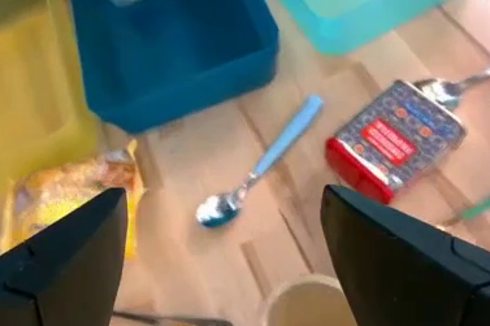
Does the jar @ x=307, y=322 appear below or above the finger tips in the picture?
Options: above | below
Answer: below
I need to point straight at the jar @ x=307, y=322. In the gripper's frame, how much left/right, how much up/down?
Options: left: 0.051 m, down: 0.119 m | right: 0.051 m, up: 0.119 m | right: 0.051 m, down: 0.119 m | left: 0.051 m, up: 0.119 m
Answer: right: 0.051 m, down: 0.119 m
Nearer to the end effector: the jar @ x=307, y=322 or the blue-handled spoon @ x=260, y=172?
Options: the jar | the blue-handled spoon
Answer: the jar
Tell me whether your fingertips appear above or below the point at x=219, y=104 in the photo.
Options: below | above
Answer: below
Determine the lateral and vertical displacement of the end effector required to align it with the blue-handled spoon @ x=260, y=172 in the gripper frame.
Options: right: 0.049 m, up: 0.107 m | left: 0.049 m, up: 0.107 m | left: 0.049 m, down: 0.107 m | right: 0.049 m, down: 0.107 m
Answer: right: 0.049 m, down: 0.107 m
